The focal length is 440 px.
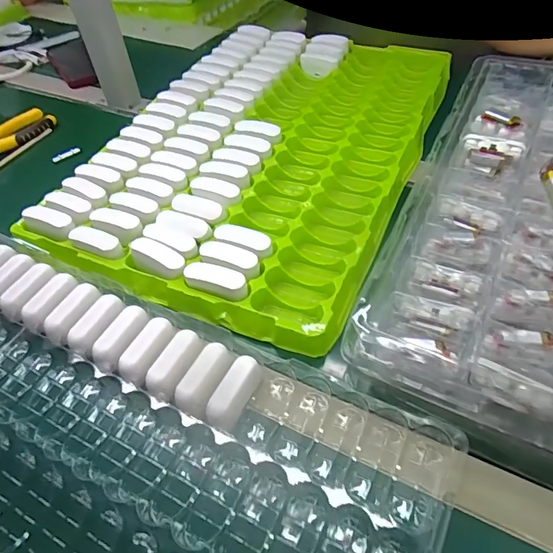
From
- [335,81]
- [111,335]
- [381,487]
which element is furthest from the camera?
[335,81]

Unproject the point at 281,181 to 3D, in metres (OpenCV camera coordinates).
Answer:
(0.006, -0.119, 0.559)

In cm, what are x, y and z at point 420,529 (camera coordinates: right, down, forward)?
(9.9, 17.4, 30.4)

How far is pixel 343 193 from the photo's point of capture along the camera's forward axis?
1.723ft

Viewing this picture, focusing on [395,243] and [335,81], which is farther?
[335,81]

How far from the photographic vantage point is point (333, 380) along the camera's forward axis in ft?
1.182

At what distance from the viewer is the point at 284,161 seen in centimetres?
57.0

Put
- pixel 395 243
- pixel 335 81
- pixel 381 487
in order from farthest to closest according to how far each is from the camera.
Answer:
1. pixel 335 81
2. pixel 395 243
3. pixel 381 487

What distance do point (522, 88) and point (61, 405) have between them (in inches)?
24.18

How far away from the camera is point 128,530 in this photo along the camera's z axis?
31.5 cm

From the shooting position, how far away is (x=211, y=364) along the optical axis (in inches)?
14.79

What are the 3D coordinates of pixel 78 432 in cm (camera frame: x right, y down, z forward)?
(-16.3, 12.9, 36.5)

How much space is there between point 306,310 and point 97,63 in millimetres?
488

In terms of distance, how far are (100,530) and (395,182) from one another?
44.2 cm

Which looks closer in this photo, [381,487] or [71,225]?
[381,487]

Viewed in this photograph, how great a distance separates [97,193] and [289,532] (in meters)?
0.419

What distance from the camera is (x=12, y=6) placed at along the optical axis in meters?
0.966

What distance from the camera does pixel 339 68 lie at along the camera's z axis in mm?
702

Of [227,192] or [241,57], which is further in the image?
[241,57]

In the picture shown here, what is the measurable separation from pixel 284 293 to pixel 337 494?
0.196 meters

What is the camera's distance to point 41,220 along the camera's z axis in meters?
0.489

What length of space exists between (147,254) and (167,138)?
20.9cm

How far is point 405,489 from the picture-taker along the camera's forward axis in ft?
1.042
